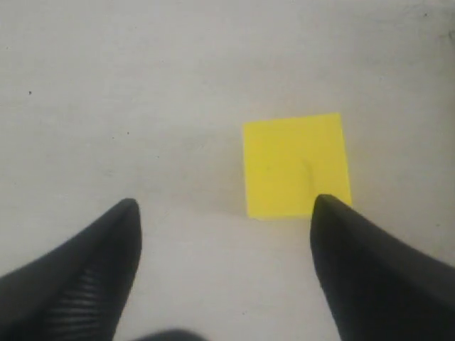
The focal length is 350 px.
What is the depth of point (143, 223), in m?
0.289
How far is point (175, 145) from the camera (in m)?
0.305
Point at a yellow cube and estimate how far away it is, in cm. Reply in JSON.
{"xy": [296, 163], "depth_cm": 21.9}
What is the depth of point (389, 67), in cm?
28.6
